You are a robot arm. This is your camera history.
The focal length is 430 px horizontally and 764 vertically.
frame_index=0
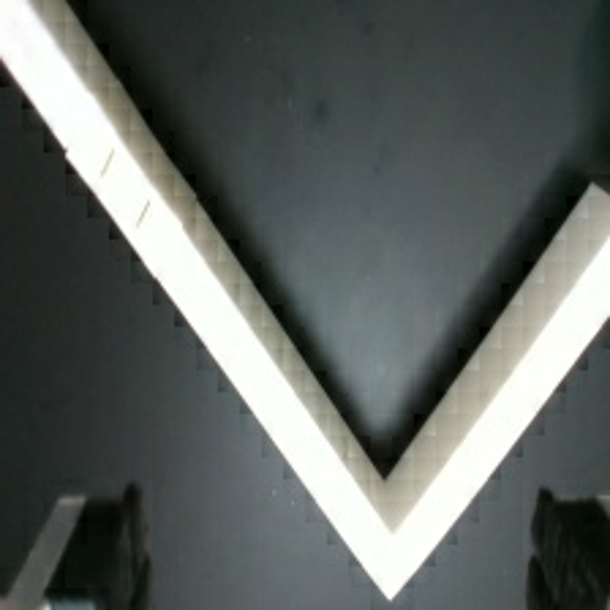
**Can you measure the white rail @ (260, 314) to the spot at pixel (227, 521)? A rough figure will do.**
9 centimetres

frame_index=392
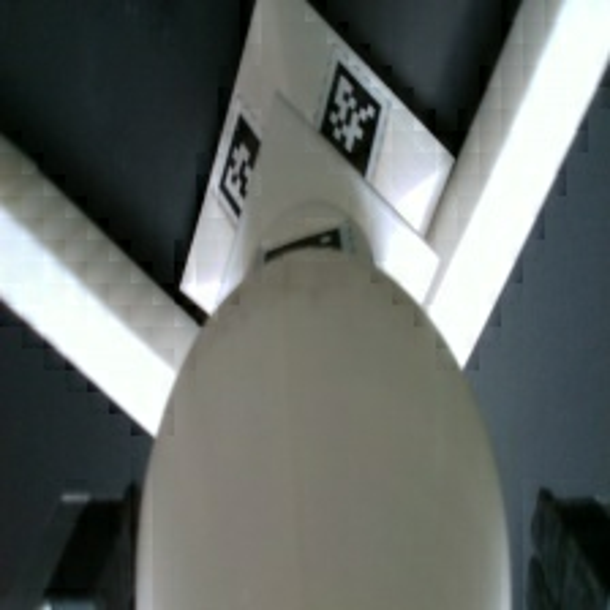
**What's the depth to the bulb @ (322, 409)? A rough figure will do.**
7 centimetres

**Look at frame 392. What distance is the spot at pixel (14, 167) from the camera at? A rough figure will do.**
17 centimetres

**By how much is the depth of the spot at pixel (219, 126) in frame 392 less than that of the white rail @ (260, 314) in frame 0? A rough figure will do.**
5 centimetres

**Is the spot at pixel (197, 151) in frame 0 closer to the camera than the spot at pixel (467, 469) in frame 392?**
No

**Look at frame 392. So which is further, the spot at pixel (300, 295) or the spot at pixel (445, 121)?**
The spot at pixel (445, 121)

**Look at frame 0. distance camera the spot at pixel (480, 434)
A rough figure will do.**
23 centimetres

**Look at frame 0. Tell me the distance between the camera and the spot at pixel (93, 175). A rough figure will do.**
20 centimetres

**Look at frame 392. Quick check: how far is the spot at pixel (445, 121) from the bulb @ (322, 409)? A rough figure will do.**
14 centimetres

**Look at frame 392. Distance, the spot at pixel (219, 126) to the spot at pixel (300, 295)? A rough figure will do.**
12 centimetres

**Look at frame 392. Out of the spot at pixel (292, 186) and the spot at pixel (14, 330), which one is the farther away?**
The spot at pixel (14, 330)

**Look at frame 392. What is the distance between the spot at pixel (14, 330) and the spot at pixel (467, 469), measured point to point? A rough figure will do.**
21 centimetres

